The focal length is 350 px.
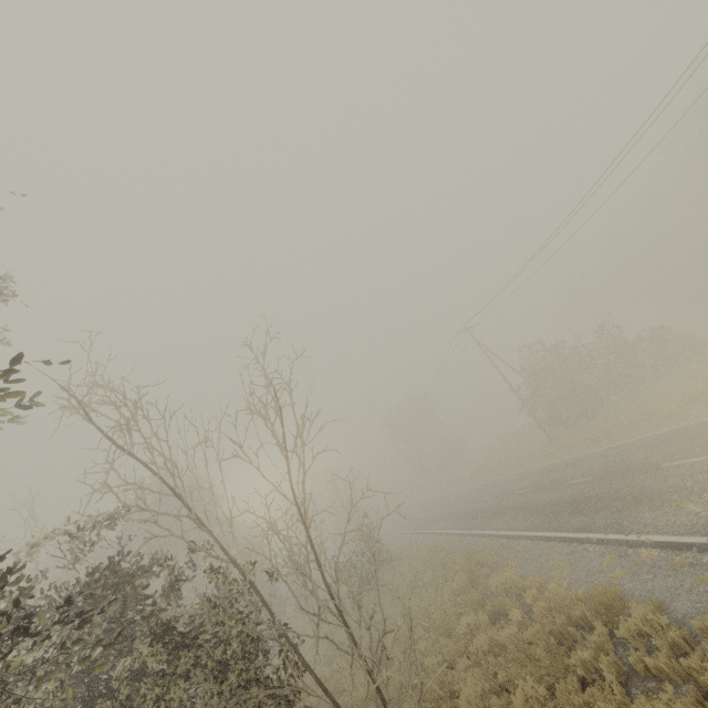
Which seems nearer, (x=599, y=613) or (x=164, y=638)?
(x=164, y=638)

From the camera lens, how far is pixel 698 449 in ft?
36.3

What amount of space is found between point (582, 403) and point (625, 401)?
2619 mm

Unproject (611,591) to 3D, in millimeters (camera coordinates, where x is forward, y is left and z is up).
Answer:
(6969, -5063, -4671)

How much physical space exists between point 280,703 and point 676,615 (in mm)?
7769

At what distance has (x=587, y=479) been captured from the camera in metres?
14.9

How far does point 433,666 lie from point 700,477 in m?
8.72

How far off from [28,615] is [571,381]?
31103mm

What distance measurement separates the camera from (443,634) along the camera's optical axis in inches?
422

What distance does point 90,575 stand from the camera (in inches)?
255

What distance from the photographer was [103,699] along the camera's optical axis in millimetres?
6695

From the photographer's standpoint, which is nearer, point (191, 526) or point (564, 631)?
point (564, 631)

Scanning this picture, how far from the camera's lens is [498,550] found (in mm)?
14805

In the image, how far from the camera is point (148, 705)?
608cm

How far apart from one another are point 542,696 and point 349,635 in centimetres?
369

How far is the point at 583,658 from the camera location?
261 inches

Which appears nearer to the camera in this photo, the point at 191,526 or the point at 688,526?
the point at 688,526

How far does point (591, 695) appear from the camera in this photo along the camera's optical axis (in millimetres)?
6078

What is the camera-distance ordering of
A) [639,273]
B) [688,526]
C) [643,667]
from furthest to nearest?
[639,273]
[688,526]
[643,667]

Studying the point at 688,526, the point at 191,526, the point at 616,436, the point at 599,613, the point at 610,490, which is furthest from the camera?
the point at 191,526

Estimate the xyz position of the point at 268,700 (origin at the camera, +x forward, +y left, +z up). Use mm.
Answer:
(6695, 1622, -6559)

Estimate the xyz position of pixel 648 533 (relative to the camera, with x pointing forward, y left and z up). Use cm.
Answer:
(885, -737, -449)

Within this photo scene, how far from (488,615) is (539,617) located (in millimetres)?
2715
